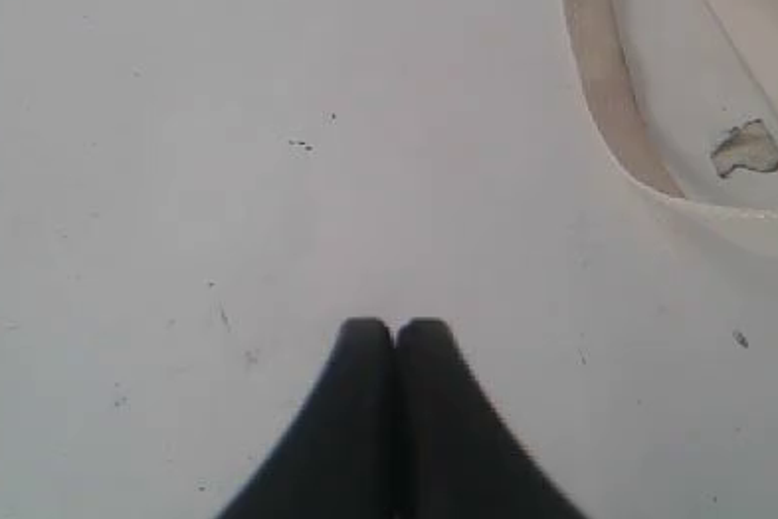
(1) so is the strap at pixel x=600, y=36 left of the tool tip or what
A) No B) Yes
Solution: A) No
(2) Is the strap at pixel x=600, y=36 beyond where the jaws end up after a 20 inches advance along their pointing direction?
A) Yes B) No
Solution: B) No
